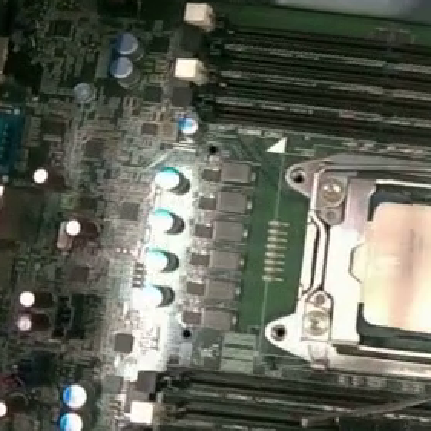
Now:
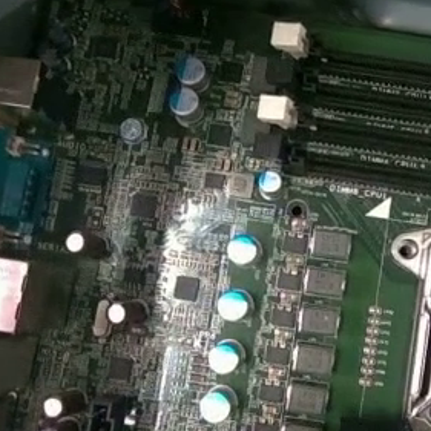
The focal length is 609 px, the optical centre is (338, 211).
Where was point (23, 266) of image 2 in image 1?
[0, 188]
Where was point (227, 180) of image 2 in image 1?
[158, 127]
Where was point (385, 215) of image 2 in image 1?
[281, 150]
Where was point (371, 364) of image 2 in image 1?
[272, 264]
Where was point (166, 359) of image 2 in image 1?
[114, 266]
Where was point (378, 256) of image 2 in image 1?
[275, 182]
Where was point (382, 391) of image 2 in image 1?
[281, 285]
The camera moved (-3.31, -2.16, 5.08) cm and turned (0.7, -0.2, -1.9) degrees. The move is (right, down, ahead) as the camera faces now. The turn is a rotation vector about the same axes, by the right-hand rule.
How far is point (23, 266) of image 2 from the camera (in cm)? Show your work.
Match in image 1: (0, 188)
Lens distortion: small
With the camera's turn undone = (0, 188) rotated by (-0.7, 0.2, 1.9) degrees = (4, 184)
Shift in y = 184 - 266 = -82 px
Pixels from centre = 184 - 211 = -27 px
Depth = (focal length · move down - pixels from centre · move ahead) / shift = (609 · (-2.16) - (-27) · 5.08) / (-82) = (-1315.44 - (-137.16)) / (-82) = -1178.28 / (-82) = 14.4 cm
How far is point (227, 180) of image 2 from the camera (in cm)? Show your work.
Match in image 1: (158, 127)
Lens distortion: small
With the camera's turn undone = (158, 127) rotated by (-0.7, 0.2, 1.9) degrees = (163, 129)
Shift in x = 163 - 227 = -64 px
Pixels from centre = 163 - 338 = -175 px
Depth = (focal length · move right - pixels from centre · move ahead) / shift = (609 · (-3.31) - (-175) · 5.08) / (-64) = (-2015.79 - (-889)) / (-64) = -1126.79 / (-64) = 17.6 cm
